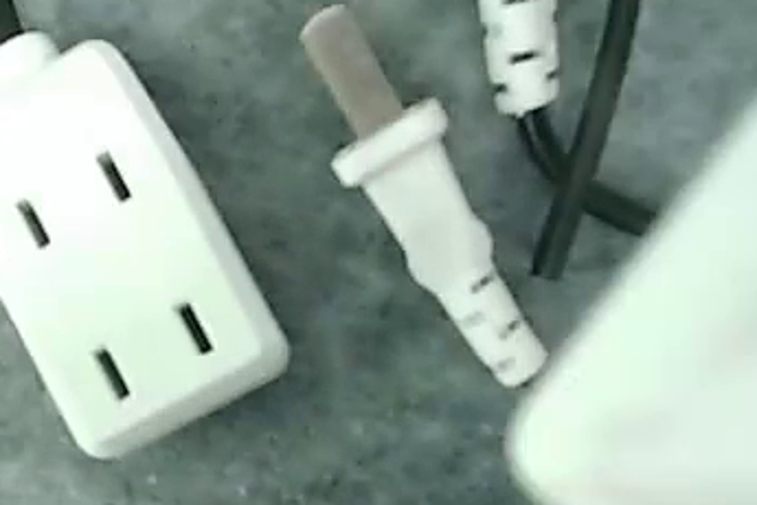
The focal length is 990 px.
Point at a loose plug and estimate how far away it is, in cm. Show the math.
Location: (417, 181)
Edges: (303, 30), (536, 334)
Size in pixels = √((536 − 303)² + (334 − 30)²) = 383 px
True size ≈ 4.8 cm
Depth = focal length × true size ÷ size in pixels = 990 × 4.8 ÷ 383 = 12.4 cm
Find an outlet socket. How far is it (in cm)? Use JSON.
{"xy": [108, 271], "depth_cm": 11.9}
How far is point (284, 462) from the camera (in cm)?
13.5
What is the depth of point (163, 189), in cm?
11.9
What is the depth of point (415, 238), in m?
0.12
